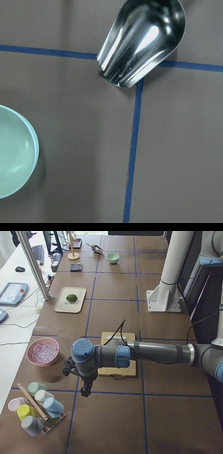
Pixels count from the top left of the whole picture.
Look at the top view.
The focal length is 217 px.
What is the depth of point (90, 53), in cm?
35.1
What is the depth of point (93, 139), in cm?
35.7
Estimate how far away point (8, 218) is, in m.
0.37
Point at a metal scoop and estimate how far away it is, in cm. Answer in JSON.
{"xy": [142, 40], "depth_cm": 32.0}
